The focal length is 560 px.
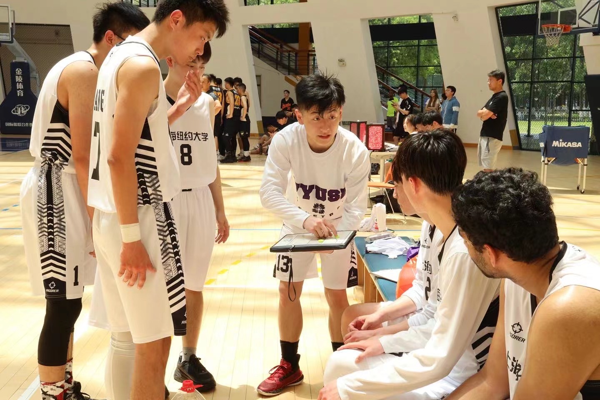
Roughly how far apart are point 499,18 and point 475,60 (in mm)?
1716

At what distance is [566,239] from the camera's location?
19.9ft

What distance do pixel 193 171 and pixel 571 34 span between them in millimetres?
15449

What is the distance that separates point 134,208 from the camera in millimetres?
1727

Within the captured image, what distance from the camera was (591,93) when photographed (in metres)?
12.5

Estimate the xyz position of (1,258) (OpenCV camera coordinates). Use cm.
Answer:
(-268, 52, 502)

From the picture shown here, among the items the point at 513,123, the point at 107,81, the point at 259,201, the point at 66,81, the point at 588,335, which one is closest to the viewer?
the point at 588,335

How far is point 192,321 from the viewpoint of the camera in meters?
2.82

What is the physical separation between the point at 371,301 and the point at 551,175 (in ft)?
30.3

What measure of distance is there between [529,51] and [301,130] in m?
15.8

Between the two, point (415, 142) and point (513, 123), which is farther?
point (513, 123)

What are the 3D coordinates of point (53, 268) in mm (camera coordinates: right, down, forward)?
(-971, 268, 2205)

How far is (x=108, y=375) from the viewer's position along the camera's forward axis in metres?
2.01

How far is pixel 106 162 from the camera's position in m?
1.80

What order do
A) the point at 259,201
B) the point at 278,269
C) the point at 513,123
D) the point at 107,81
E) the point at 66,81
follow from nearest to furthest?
the point at 107,81
the point at 66,81
the point at 278,269
the point at 259,201
the point at 513,123

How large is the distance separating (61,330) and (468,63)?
48.9 feet

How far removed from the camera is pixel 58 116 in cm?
216

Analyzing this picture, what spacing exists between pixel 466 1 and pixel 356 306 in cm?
1415

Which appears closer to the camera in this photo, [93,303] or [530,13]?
[93,303]

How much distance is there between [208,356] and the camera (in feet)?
10.5

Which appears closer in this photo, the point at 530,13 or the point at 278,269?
the point at 278,269

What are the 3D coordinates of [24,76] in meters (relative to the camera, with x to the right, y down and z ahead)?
(-8.26, -3.69, 16.81)

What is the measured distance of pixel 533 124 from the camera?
54.6 feet
